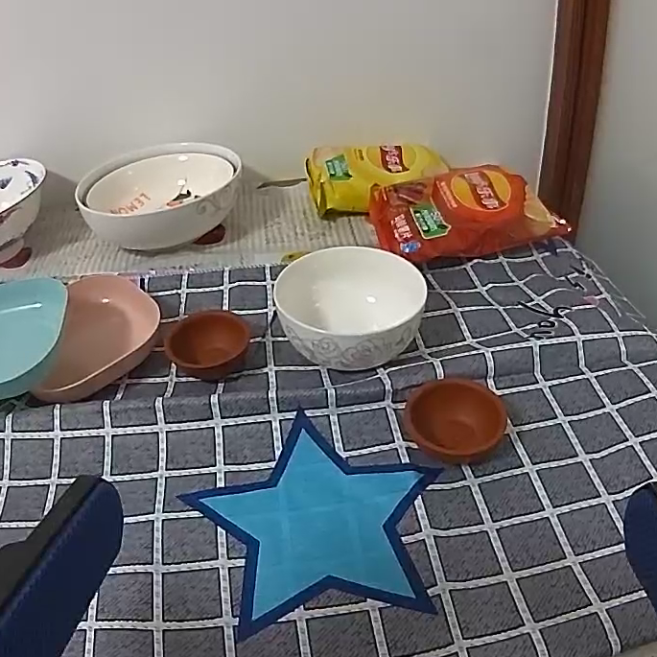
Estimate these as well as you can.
the white bowl at pixel (351,306) how wide
If it isn't there, say None. 119 millimetres
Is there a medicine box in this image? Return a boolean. false
